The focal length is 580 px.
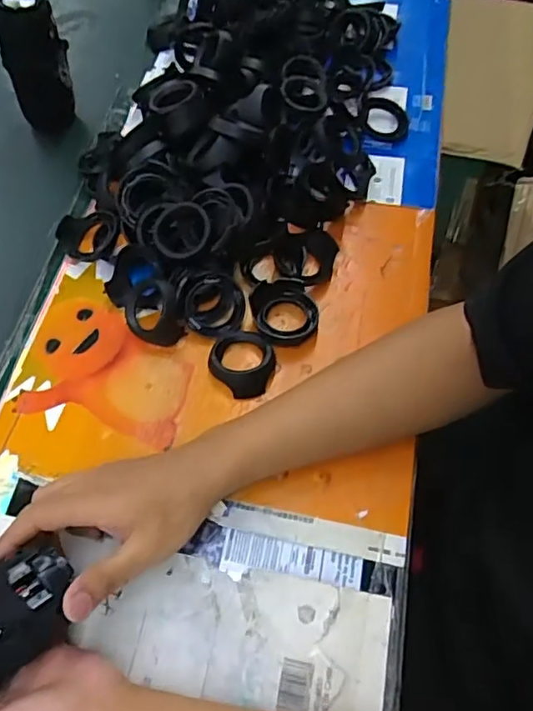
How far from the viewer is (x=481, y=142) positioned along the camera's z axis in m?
1.030

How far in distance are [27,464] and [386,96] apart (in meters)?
0.599

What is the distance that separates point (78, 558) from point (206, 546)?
0.100 m

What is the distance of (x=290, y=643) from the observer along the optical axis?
1.403 feet

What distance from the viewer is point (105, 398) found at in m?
0.520

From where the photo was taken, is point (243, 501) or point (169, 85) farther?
point (169, 85)

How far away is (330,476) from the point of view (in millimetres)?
489

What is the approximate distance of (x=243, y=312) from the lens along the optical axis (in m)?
0.564

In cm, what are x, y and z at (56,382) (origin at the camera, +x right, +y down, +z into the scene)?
(-19.7, 2.5, 53.1)

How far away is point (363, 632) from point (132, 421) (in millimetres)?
256

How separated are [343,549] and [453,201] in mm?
910

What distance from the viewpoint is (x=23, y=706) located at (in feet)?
1.119

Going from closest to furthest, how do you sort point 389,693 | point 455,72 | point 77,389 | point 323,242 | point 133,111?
point 389,693, point 77,389, point 323,242, point 133,111, point 455,72

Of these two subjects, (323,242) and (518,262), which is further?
(323,242)

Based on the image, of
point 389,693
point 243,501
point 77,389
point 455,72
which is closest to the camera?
point 389,693

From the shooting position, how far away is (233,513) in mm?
472

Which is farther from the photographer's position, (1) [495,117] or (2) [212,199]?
(1) [495,117]

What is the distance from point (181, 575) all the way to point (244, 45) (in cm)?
58.3

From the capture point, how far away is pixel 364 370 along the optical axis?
18.20 inches

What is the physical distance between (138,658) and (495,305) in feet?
1.248

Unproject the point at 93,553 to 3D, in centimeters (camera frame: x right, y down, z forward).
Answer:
(-13.7, 15.7, 44.8)

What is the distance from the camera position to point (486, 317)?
46.3cm

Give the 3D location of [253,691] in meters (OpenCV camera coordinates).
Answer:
(-0.010, 0.244, 0.413)
